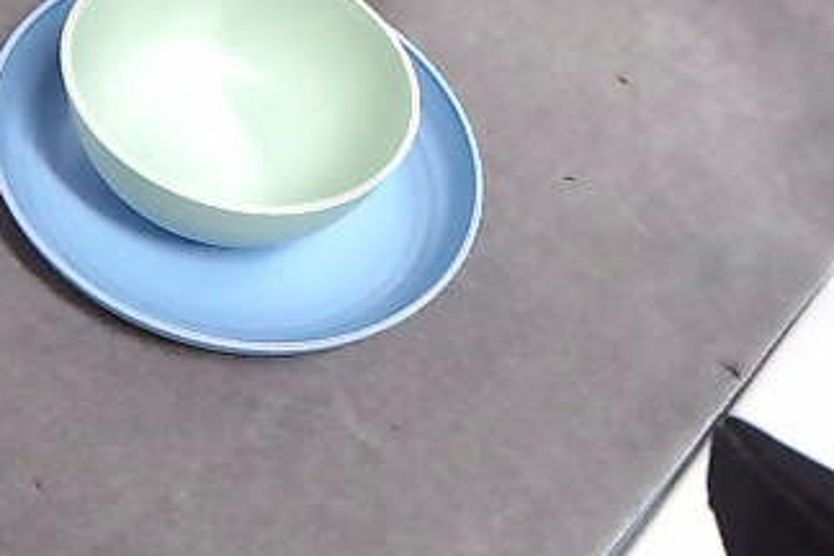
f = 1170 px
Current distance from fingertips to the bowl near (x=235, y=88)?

The bowl near (x=235, y=88) sits 382 millimeters from the gripper's fingertips.

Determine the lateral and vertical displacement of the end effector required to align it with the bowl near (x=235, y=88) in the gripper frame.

The in-plane displacement from the gripper axis to the bowl near (x=235, y=88) amounts to 21 millimeters to the left and 68 millimeters down.

